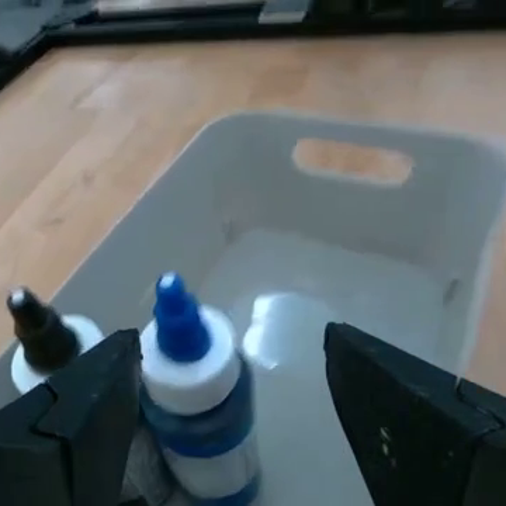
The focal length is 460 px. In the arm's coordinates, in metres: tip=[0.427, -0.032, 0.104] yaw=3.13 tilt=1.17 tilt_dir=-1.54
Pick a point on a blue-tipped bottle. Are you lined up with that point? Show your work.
Blue-tipped bottle: at (191, 380)
Going straight down, the gripper lands at: (233, 383)
Error right in the image ≈ -0.010 m
Error up in the image ≈ -0.003 m
Image right, in the arm's axes = (cos(yaw), sin(yaw)) = (cos(3.13), sin(3.13)) = (-1.000, 0.012)
Image up, in the arm's axes = (-sin(yaw), cos(yaw)) = (-0.012, -1.000)
Move = error right * image right + error up * image up = -0.010 * (-1.000, 0.012) + (-0.003) * (-0.012, -1.000) = (0.010, 0.003) m
Target = tip + move = (0.427, -0.032) + (0.010, 0.003) = (0.437, -0.029) m
Distance to move = sqrt(0.010^2 + 0.003^2) = 0.010 m
Lined up (within 0.02 m)? 0.010 < 0.02, so yes
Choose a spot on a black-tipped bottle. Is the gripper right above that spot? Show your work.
Black-tipped bottle: at (47, 338)
Going straight down, the gripper lands at: (233, 383)
Error right in the image ≈ -0.046 m
Error up in the image ≈ 0.003 m
Image right, in the arm's axes = (cos(yaw), sin(yaw)) = (cos(3.13), sin(3.13)) = (-1.000, 0.012)
Image up, in the arm's axes = (-sin(yaw), cos(yaw)) = (-0.012, -1.000)
Move = error right * image right + error up * image up = -0.046 * (-1.000, 0.012) + 0.003 * (-0.012, -1.000) = (0.046, -0.004) m
Target = tip + move = (0.427, -0.032) + (0.046, -0.004) = (0.473, -0.036) m
Distance to move = sqrt(0.046^2 + (-0.004)^2) = 0.046 m
Lined up (within 0.02 m)? 0.046 >= 0.02, so no
